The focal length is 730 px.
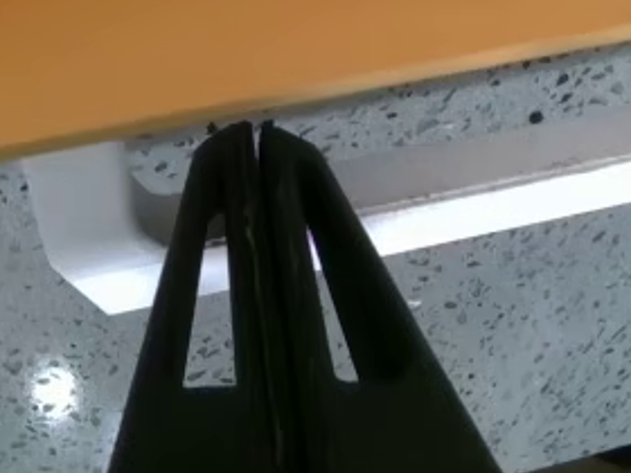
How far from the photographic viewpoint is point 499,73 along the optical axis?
16.4cm

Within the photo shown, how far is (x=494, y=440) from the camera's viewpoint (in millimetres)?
264

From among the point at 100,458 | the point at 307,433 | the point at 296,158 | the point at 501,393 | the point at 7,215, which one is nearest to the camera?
the point at 307,433

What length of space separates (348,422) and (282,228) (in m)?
0.030

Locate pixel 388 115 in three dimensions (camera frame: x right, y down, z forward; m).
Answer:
(0.015, -0.026, 0.161)

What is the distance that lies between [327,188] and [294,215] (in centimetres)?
1.0

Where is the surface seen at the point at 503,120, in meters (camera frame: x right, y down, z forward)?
(0.042, -0.027, 0.173)

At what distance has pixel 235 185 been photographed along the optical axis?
10.4 centimetres

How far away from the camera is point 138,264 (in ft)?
0.402

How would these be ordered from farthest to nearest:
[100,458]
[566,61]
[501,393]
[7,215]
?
[501,393]
[100,458]
[566,61]
[7,215]

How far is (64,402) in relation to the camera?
18.0 centimetres

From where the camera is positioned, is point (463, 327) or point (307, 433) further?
point (463, 327)

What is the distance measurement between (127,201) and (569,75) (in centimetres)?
10.6

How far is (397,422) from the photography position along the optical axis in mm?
75

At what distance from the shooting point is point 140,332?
0.174 m

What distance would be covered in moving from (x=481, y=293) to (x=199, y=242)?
0.414 ft

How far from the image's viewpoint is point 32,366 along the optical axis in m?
0.168

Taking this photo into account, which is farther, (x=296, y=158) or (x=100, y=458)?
(x=100, y=458)

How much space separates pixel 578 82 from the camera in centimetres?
17.4

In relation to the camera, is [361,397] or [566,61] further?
[566,61]

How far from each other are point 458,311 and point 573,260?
0.034 metres

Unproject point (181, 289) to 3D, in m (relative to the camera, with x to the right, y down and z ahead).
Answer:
(-0.017, 0.007, 0.091)

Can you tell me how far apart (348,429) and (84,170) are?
0.209 feet
